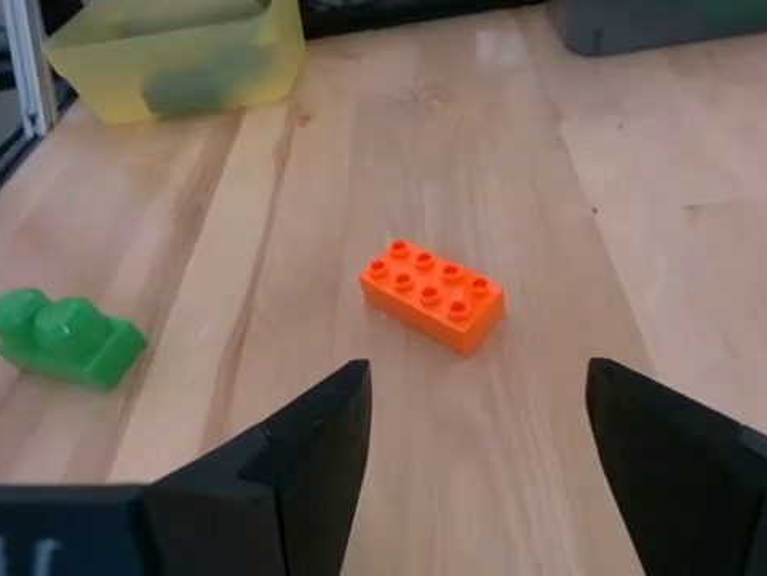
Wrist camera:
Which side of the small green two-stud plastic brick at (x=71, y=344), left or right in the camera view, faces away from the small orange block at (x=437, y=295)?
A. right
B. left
B. left

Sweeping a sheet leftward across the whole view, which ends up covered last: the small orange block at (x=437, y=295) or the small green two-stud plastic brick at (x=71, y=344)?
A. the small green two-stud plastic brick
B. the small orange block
A. the small green two-stud plastic brick

